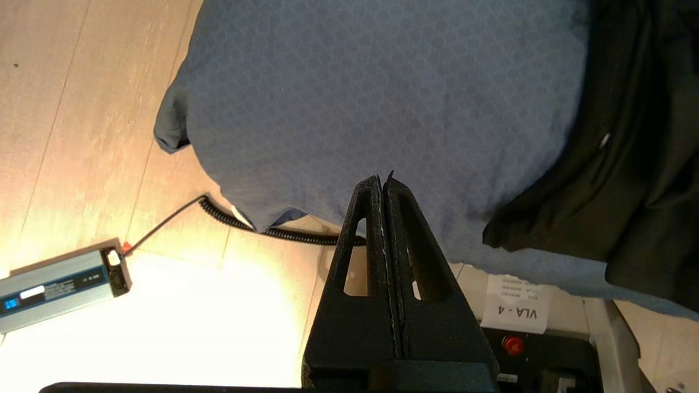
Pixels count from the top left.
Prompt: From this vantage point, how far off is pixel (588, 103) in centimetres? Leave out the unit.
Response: 19.7

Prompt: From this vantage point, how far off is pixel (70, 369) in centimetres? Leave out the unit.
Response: 72.5

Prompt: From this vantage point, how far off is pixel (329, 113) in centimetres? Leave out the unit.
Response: 19.5

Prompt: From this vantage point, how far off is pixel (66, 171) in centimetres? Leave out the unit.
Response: 69.4

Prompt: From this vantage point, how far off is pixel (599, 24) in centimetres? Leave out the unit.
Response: 19.6

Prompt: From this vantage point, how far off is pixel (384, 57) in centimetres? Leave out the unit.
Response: 19.0

